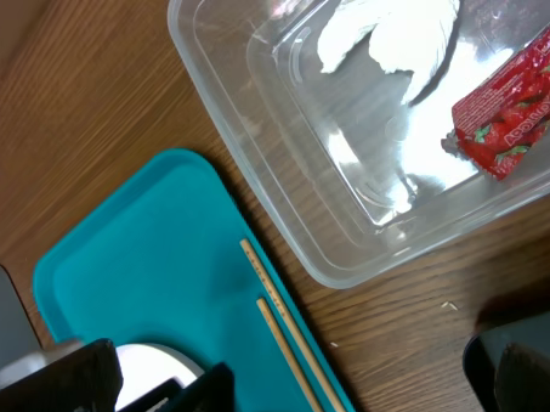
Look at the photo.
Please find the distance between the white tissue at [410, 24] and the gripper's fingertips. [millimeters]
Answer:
about 220 mm
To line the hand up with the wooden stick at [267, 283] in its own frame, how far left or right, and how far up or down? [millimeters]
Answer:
34 mm left; 118 mm down
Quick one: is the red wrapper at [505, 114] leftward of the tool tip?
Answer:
no
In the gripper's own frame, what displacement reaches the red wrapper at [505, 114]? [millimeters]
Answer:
109 mm right; 33 mm up; 149 mm forward
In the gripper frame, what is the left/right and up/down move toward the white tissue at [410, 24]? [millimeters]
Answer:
63 mm right; 79 mm up
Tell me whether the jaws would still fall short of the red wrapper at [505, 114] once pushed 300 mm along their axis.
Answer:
no
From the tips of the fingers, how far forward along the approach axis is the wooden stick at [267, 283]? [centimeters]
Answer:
about 21 cm
